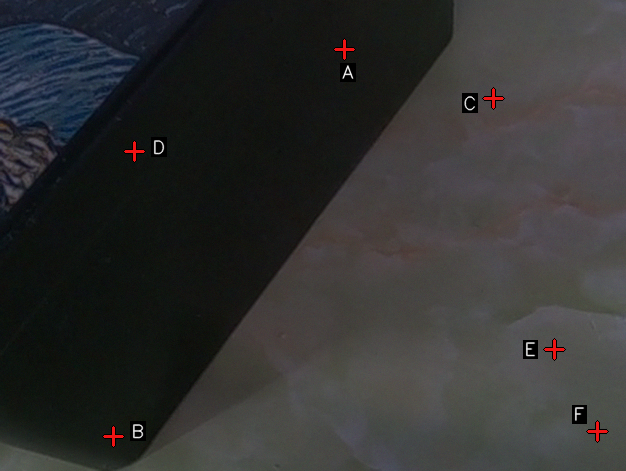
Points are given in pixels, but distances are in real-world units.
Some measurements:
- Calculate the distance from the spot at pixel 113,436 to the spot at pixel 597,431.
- 4.4 in
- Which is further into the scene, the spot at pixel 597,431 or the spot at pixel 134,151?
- the spot at pixel 597,431
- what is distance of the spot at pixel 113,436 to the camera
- 5.6 in
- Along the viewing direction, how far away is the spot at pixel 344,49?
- 5.9 in
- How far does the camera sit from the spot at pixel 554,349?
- 6.0 in
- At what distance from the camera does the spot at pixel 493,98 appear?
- 7.4 in
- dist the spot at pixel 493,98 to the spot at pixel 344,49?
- 2.3 in
